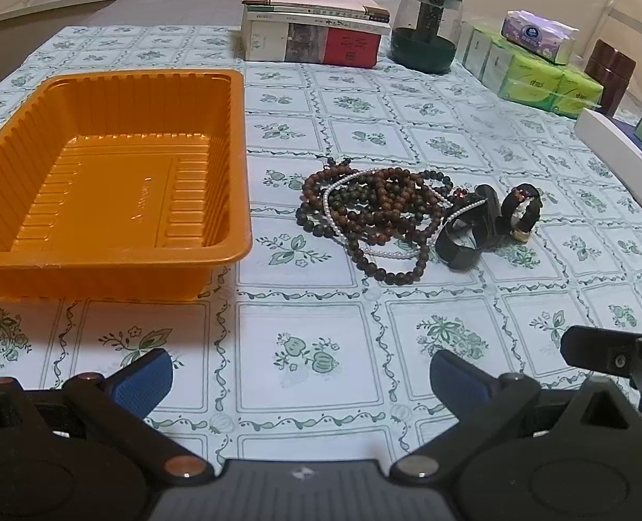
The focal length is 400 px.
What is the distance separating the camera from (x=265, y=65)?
0.538 metres

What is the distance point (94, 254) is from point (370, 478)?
6.52 inches

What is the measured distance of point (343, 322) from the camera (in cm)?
24.6

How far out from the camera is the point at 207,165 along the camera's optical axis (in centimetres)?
33.2

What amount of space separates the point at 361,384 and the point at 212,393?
8.4cm

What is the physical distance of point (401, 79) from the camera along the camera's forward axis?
0.570 meters

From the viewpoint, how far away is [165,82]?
327 millimetres

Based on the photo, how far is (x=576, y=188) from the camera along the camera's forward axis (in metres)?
0.428

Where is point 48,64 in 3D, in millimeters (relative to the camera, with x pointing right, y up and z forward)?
(-430, 313, 460)

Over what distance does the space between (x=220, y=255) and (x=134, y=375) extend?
8.5cm

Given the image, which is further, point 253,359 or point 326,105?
point 326,105

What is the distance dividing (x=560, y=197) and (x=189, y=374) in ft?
1.405

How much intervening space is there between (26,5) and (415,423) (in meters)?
1.850

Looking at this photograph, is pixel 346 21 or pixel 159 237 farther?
pixel 346 21

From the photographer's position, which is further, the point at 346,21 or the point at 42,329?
the point at 346,21

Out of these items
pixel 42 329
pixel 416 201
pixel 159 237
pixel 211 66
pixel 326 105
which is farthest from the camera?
pixel 211 66

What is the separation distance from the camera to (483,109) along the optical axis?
535mm

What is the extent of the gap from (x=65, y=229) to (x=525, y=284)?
0.367 m

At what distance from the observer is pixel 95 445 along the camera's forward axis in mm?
58

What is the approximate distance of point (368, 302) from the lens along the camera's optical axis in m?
0.259

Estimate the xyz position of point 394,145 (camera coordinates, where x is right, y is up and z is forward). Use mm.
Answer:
(81, 125, 415)

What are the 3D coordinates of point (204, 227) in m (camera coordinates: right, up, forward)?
(-0.085, 0.025, 0.281)

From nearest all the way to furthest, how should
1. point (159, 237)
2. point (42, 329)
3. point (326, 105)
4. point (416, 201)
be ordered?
point (42, 329) < point (159, 237) < point (416, 201) < point (326, 105)
